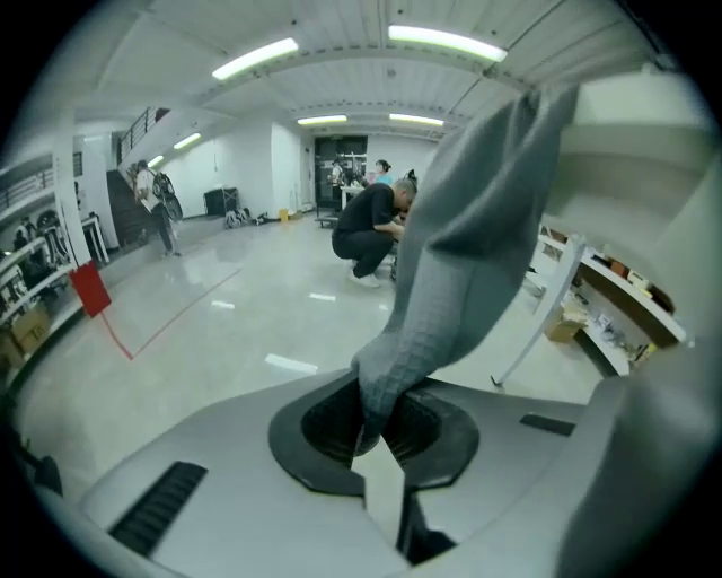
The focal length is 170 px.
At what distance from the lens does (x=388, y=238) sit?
1189 millimetres

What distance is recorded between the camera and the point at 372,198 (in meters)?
1.103

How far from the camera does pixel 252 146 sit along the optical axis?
2.860 m

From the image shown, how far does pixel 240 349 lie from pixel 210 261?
1.732 metres

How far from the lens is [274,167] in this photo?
3280mm

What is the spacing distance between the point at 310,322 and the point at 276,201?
4.023 meters

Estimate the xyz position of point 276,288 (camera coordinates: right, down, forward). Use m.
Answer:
(-0.711, 0.015, 1.285)

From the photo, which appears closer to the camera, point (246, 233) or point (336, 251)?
point (336, 251)

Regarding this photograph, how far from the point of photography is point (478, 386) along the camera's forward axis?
644 millimetres

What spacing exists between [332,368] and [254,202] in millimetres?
4591

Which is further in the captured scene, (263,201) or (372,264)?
(263,201)

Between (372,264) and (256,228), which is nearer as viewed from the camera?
(372,264)

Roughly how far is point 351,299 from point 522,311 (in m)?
1.474

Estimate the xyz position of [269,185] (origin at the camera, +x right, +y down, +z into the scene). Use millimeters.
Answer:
(-2284, -2404, 3396)

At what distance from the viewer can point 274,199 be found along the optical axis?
3.590m

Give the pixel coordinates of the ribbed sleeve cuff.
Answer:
[396, 367]

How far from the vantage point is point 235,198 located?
3430 mm

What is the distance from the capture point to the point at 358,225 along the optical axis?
3.851ft
